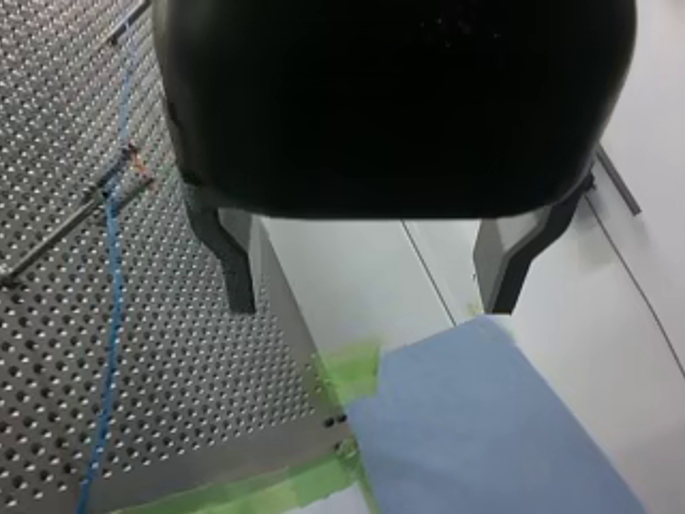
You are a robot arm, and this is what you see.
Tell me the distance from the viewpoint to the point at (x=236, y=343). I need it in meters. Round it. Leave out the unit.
0.70
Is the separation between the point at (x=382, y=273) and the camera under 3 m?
Yes.
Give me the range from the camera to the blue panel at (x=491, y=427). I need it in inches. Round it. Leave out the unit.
42
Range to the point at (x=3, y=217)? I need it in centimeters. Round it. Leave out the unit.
54
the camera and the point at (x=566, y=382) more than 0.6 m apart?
Yes.
